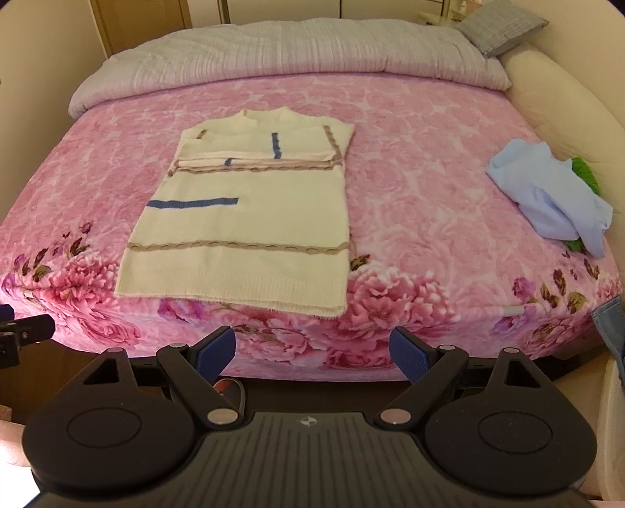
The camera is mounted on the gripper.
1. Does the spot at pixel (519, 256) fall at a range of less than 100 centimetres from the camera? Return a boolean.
true
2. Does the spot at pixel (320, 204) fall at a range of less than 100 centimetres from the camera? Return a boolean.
true
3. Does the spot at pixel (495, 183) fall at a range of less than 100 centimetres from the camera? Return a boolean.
true
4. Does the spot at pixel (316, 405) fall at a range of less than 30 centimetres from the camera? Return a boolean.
false
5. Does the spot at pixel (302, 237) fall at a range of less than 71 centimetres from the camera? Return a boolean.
true
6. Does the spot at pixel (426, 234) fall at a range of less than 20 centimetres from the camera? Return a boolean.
false
